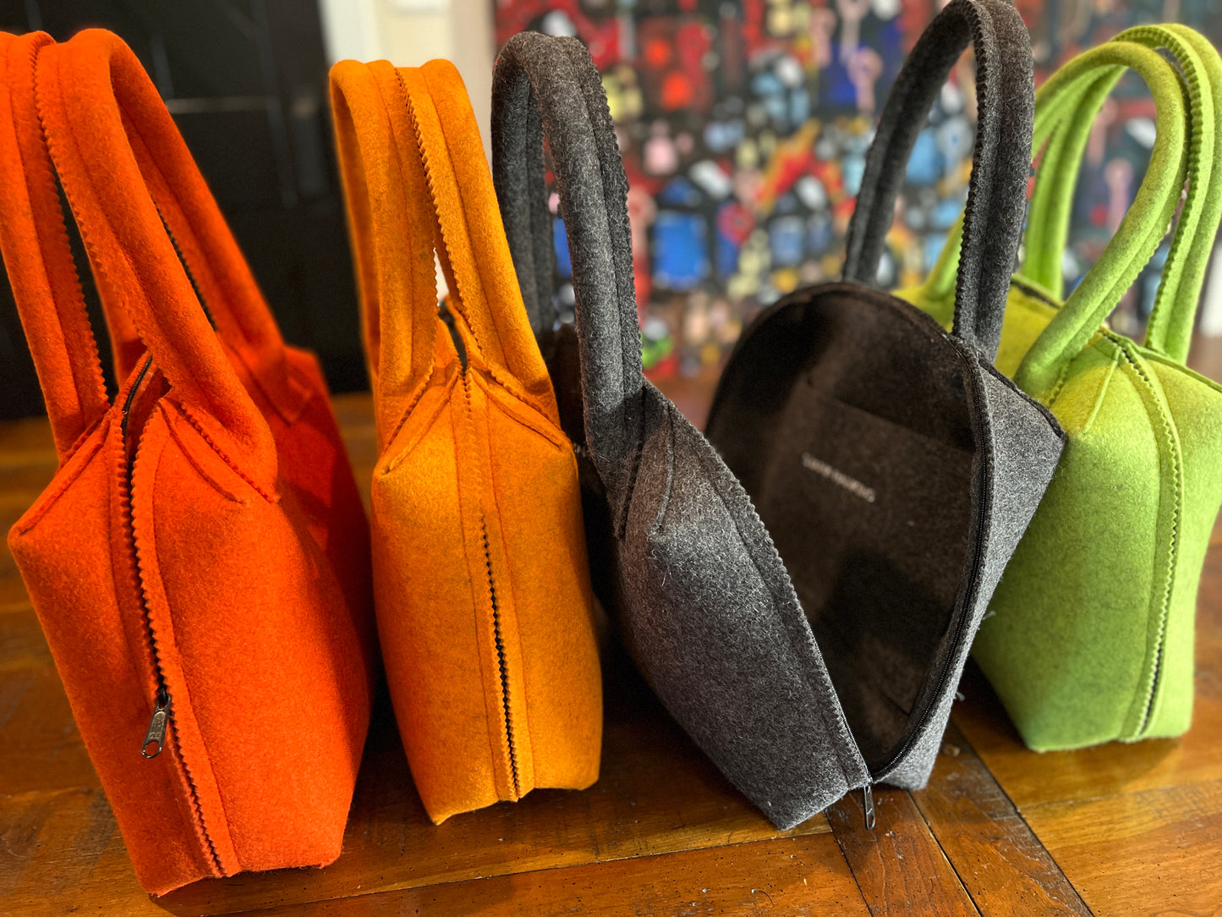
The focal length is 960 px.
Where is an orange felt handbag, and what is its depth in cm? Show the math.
Location: (466, 458)
Opposite edges: (392, 68), (515, 795)
Size in pixels = sqrt((515 - 392)**2 + (795 - 68)**2) = 737 px
Physical size ~ 35.8 cm
Distance from the camera = focal length * physical size / size in pixels = 960 * 35.8 / 737 = 46.6 cm
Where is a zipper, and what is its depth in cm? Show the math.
Location: (162, 692)
Opposite edges: (145, 359), (217, 872)
Size in pixels = sqrt((217 - 145)**2 + (872 - 359)**2) = 518 px
Physical size ~ 23.2 cm
Distance from the camera = focal length * physical size / size in pixels = 960 * 23.2 / 518 = 43.0 cm
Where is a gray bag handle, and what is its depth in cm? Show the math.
Location: (592, 227)
Opposite edges: (529, 32), (621, 508)
Size in pixels = sqrt((621 - 529)**2 + (508 - 32)**2) = 485 px
Physical size ~ 22.9 cm
Distance from the camera = focal length * physical size / size in pixels = 960 * 22.9 / 485 = 45.3 cm
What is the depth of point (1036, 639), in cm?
54.7
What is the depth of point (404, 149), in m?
0.460
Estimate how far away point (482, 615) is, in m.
0.458
